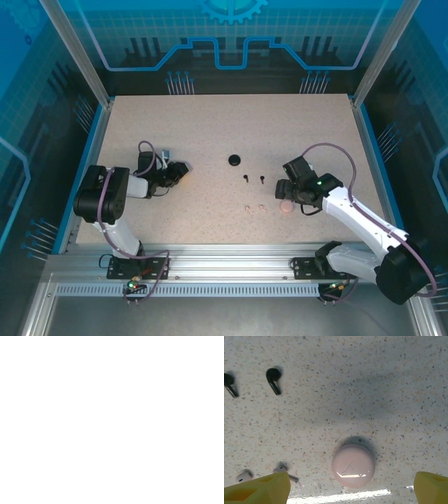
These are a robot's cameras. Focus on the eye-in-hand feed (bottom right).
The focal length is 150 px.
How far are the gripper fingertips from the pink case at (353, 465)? about 0.078 metres
